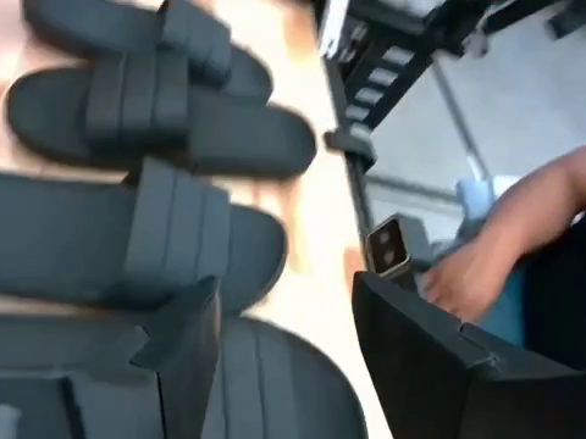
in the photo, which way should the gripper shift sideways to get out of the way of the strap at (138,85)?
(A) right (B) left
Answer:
A
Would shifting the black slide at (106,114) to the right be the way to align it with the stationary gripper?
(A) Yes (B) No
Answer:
A
